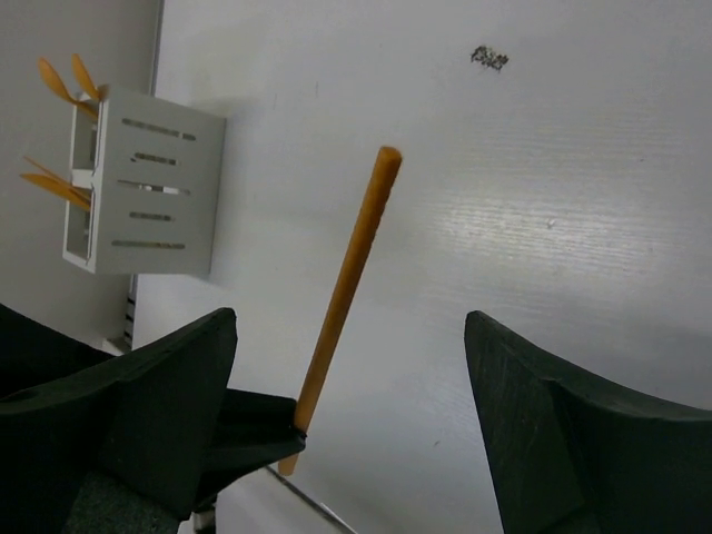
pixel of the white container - (x=146, y=189)
